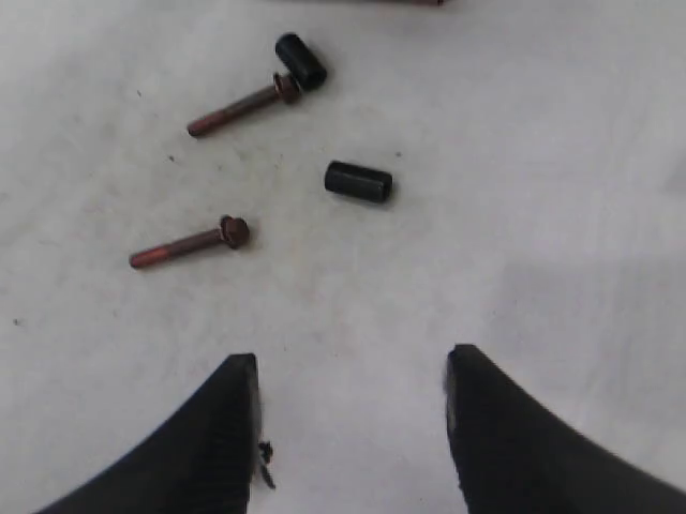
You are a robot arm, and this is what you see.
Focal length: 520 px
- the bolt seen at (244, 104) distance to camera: 12.7 in
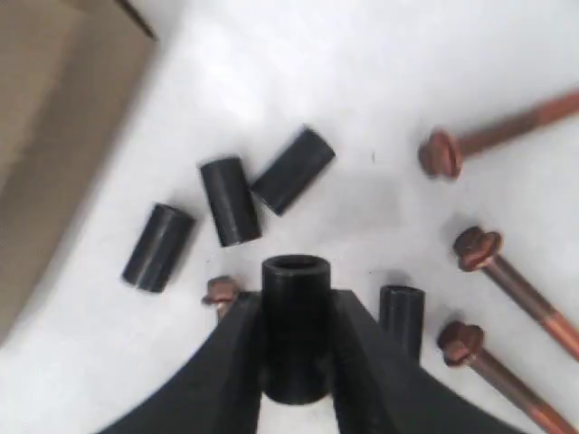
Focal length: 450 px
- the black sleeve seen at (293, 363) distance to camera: 4.0 in
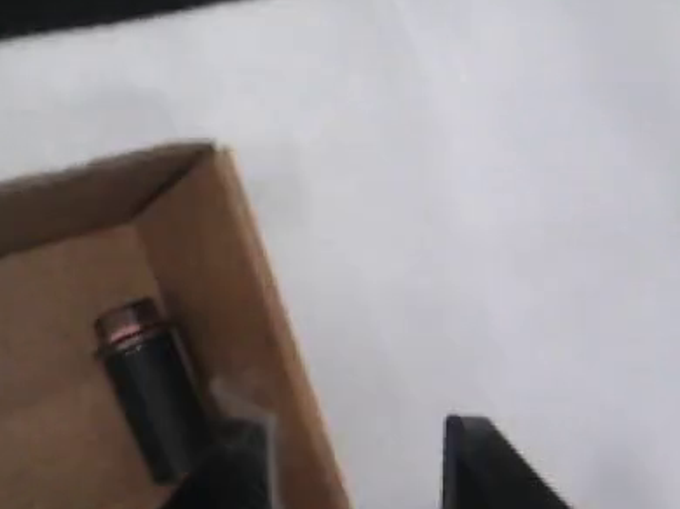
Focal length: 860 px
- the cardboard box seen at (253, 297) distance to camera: 6.6 in
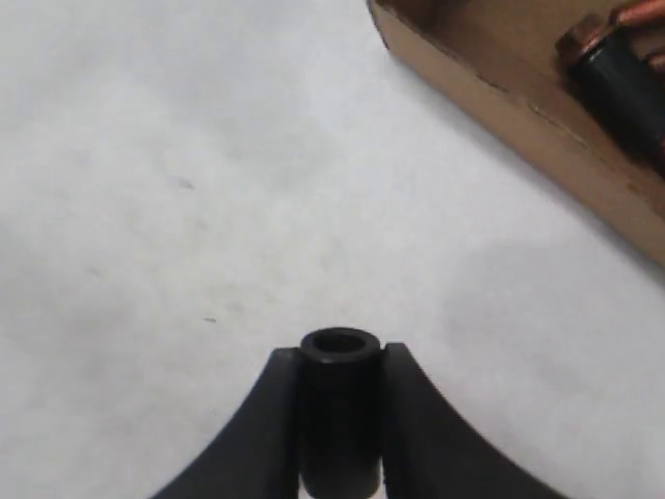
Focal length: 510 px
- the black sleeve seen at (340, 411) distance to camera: 4.0 in
